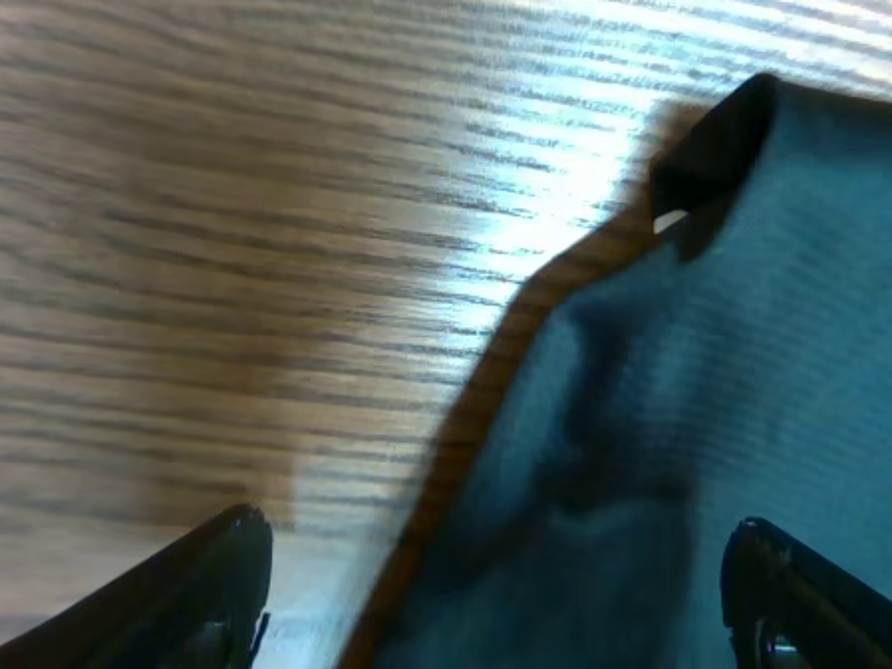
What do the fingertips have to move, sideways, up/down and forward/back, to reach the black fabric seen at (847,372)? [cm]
Right 6.2 centimeters, up 1.3 centimeters, forward 2.7 centimeters
